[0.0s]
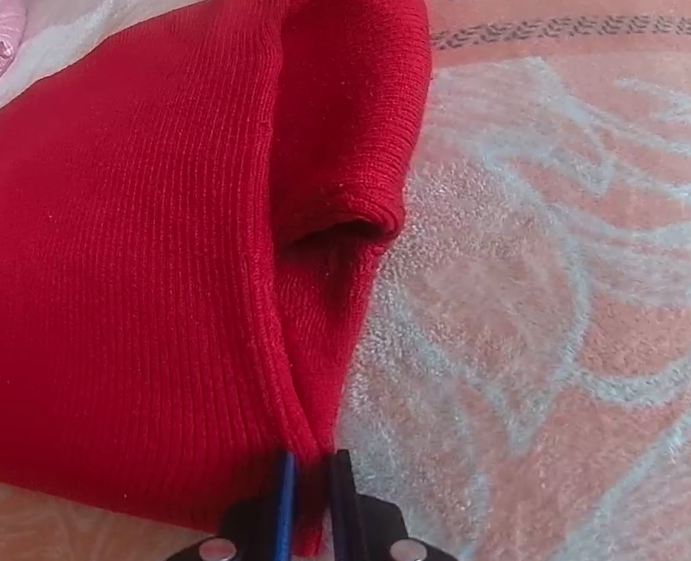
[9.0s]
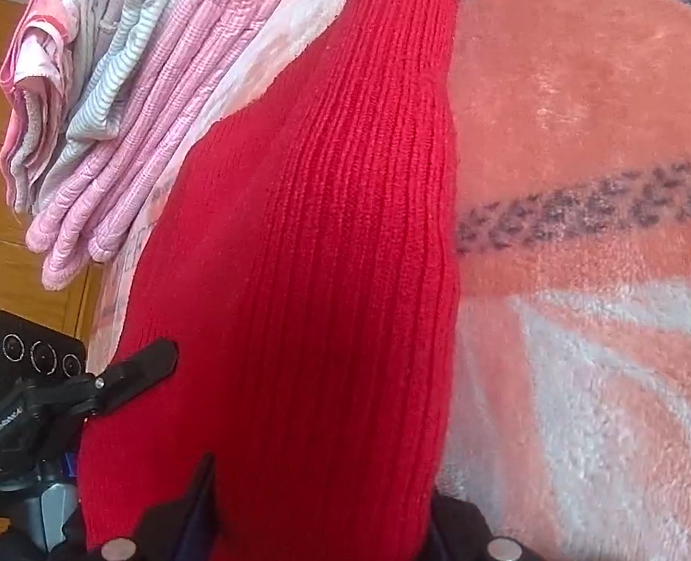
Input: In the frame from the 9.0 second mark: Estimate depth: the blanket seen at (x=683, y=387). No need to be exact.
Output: about 64 millimeters
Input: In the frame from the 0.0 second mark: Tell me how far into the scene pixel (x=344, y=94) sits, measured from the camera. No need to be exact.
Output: about 138 millimeters
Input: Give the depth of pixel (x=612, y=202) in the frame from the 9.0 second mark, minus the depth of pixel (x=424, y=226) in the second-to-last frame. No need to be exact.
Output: -48 millimeters
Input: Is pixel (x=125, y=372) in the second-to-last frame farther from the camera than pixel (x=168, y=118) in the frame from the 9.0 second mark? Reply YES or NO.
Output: NO
